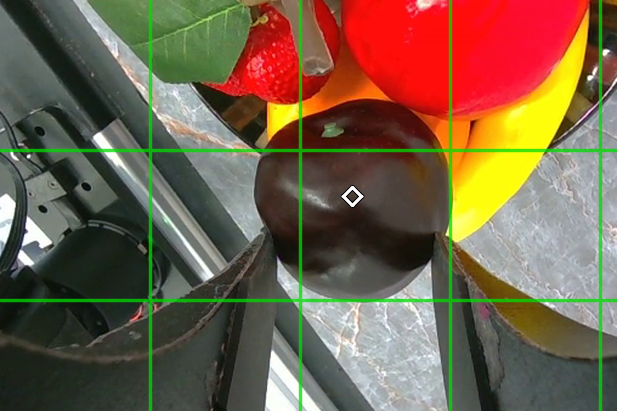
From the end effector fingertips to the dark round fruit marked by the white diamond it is 2.6 cm.
